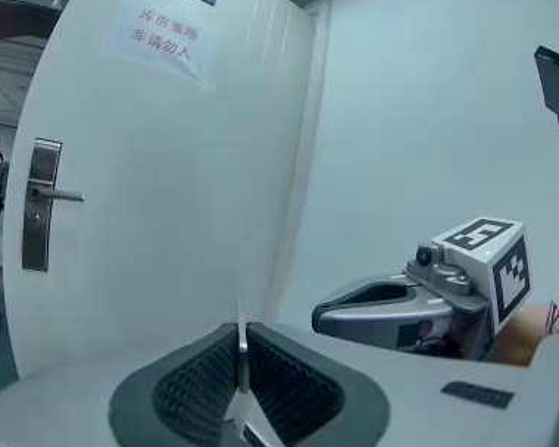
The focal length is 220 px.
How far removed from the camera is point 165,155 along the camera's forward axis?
1.820ft

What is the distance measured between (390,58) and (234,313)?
1.081 m

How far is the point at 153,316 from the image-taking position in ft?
1.964

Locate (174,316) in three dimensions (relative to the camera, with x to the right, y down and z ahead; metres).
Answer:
(-0.336, 0.312, 0.644)

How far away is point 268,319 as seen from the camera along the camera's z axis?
897 millimetres

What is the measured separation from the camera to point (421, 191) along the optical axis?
599 millimetres

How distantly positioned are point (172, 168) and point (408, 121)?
72.3 cm

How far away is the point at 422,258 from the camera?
190 mm

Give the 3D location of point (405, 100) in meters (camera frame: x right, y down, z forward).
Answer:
(0.408, -0.379, 0.621)

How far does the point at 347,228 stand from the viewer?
0.731 metres

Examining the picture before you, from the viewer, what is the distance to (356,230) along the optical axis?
2.333 feet

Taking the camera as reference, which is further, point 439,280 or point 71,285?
point 71,285

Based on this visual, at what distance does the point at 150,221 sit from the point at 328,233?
57.3 centimetres

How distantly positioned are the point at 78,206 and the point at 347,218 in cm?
79.4

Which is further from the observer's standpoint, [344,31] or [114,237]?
[344,31]

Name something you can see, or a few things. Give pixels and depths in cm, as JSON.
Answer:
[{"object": "paper notice", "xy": [162, 34], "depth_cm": 47.4}, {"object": "key", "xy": [241, 359], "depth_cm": 9.8}, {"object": "white door", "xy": [166, 209], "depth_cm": 58.4}]

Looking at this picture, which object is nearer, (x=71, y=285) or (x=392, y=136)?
(x=71, y=285)

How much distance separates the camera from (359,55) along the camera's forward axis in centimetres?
70.5
